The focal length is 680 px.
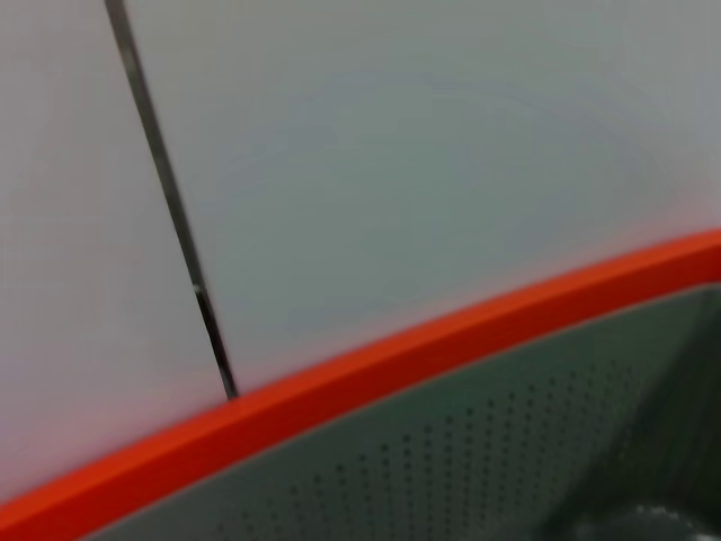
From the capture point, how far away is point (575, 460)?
0.350 m

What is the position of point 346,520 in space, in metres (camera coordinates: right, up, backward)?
(-0.003, -0.105, -0.296)

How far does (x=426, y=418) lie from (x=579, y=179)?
110 mm

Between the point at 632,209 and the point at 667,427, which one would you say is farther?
the point at 667,427

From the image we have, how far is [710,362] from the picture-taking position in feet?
1.049

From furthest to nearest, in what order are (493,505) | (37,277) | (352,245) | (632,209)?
(493,505) → (632,209) → (352,245) → (37,277)

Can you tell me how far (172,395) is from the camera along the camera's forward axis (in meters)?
0.231

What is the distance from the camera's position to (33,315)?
0.637 feet

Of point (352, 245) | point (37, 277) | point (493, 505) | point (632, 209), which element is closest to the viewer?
point (37, 277)

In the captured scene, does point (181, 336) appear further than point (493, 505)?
No

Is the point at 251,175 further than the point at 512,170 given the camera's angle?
No

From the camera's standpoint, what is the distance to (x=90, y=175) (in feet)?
0.585

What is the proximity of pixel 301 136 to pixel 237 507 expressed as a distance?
0.468 ft

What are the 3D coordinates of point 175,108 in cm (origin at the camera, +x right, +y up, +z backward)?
(-4.6, 4.3, -17.8)

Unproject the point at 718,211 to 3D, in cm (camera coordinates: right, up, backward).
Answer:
(15.6, 2.7, -29.6)

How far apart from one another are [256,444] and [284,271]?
6.6cm

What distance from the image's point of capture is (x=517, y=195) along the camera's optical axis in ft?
0.804

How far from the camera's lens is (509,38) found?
8.23 inches

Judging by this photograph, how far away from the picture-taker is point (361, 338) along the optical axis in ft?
0.823

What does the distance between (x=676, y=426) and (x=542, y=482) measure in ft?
0.238

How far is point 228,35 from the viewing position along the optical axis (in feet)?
0.569

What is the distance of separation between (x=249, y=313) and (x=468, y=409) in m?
0.110

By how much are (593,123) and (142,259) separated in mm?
158
